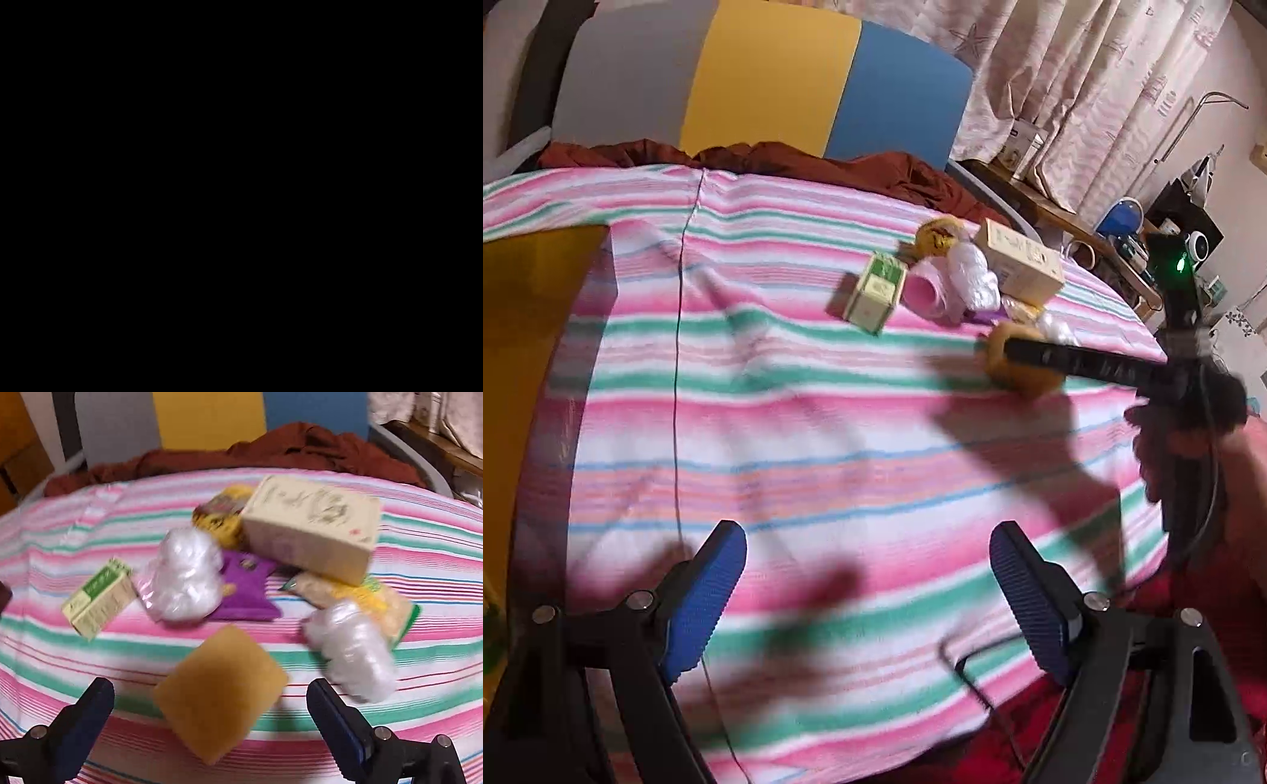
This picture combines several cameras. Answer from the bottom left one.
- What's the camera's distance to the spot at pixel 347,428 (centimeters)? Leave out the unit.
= 69.3
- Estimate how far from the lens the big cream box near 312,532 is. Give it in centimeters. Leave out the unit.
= 15.7
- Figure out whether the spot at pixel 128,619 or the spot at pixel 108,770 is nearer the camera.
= spot at pixel 108,770
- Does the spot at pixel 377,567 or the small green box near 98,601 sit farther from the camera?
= spot at pixel 377,567
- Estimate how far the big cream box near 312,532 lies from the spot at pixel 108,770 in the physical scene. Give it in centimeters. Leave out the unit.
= 21.1
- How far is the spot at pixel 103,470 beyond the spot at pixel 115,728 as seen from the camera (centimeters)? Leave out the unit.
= 33.5
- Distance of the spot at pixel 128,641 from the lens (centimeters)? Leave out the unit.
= 18.3
